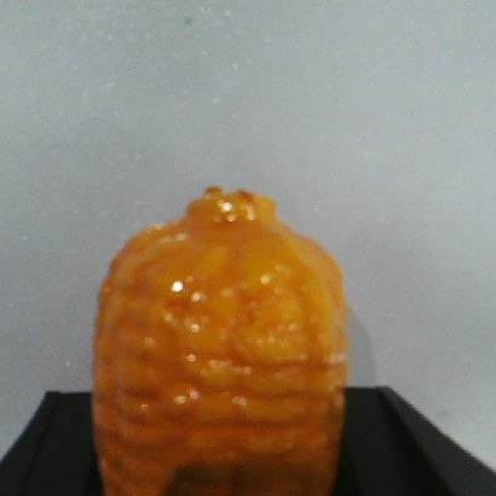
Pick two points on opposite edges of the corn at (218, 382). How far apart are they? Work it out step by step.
Real span ≈ 4.0 cm
Endpoints: (95, 382), (344, 382)
Span in the image = 344 - 95 = 249 px
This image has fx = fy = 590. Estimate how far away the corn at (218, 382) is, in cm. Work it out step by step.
Distance from the camera = focal length × real span / span in the image = 590 × 4.0 / 249 = 9.5 cm
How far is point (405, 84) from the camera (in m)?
0.131
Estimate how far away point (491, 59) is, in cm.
12.9
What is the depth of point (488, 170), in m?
0.132
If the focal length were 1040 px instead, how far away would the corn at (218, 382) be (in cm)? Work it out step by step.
Distance from the camera = focal length × real span / span in the image = 1040 × 4.0 / 249 = 16.7 cm
